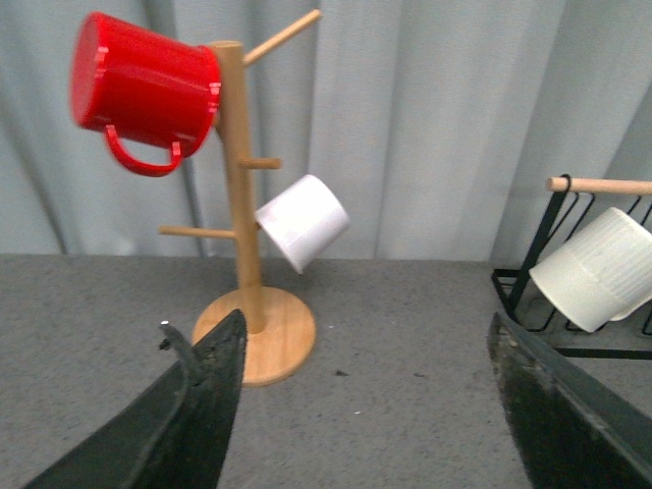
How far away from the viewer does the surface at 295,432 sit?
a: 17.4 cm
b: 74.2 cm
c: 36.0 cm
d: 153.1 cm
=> c
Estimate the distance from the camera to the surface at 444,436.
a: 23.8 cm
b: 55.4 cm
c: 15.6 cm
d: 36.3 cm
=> d
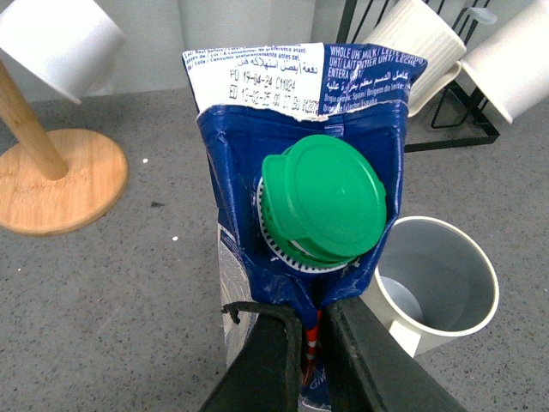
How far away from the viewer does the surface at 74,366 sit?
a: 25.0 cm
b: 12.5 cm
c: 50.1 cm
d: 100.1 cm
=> a
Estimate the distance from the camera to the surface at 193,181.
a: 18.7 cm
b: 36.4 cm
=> b
